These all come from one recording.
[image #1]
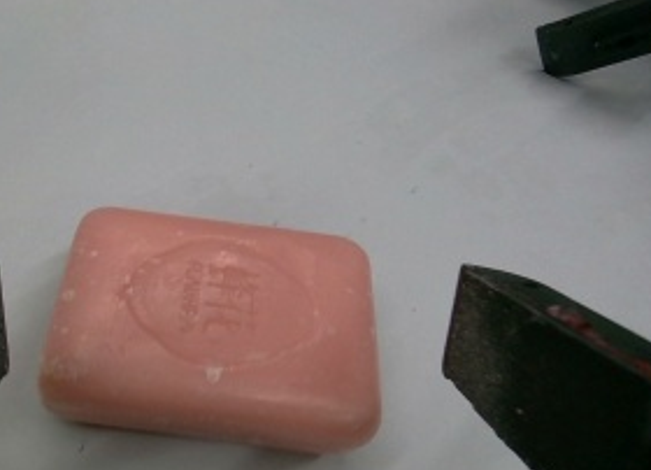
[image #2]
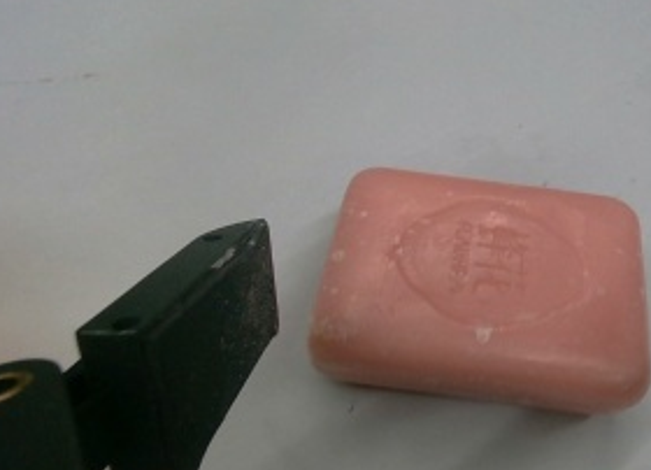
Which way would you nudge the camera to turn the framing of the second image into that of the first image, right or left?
Right
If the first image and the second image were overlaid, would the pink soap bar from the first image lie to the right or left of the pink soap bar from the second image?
Left
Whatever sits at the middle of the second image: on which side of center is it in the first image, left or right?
Left
